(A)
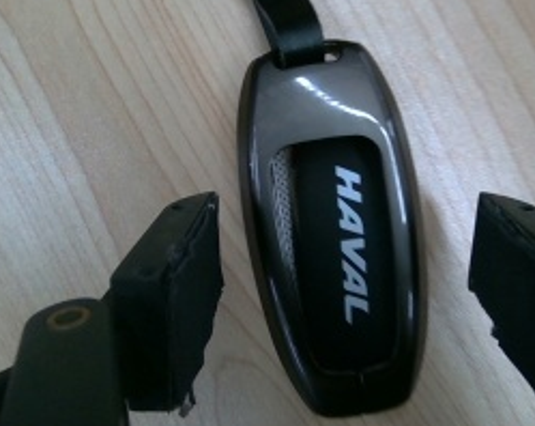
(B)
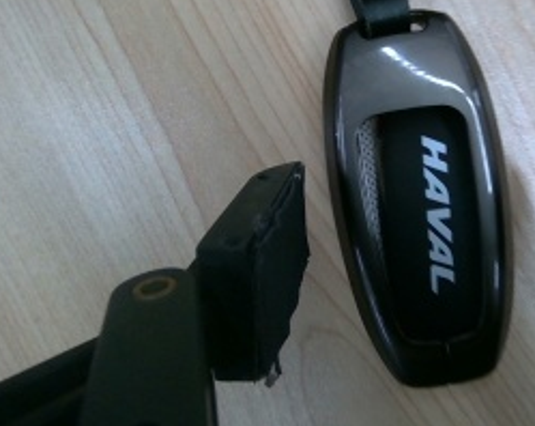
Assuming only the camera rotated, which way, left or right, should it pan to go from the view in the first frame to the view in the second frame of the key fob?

Left

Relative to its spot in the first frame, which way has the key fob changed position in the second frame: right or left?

Right

